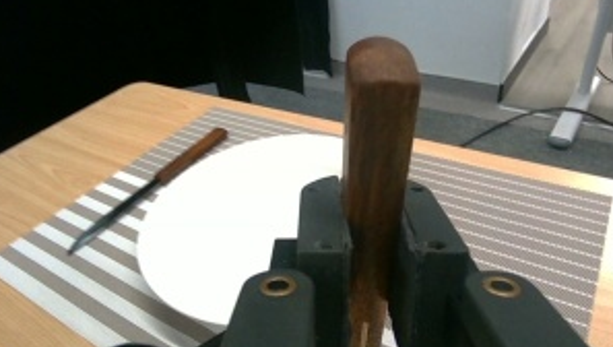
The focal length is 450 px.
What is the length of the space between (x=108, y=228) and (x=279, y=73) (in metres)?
1.28

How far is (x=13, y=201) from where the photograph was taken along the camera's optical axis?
18.71 inches

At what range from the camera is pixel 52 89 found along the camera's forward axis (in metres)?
1.25

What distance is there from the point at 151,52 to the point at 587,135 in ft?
4.90

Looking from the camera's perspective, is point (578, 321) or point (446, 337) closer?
point (446, 337)

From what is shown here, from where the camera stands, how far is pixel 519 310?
0.203 ft

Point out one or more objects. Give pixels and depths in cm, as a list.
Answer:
- wooden handle (378, 149): 7.7 cm

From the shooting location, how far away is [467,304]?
0.218 ft

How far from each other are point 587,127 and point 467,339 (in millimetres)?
1781

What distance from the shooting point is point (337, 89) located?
204.5cm

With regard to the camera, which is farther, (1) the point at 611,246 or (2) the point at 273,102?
(2) the point at 273,102

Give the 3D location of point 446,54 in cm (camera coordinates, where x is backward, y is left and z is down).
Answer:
(-178.9, -56.3, -47.4)

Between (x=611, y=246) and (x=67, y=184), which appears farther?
(x=67, y=184)

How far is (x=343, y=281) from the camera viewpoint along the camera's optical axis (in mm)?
75

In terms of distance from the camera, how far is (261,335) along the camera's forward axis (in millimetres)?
59

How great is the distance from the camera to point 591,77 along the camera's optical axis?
1.58 metres

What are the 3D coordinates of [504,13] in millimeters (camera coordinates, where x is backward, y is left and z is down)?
(-1583, -706, -568)

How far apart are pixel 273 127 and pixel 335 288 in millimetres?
458
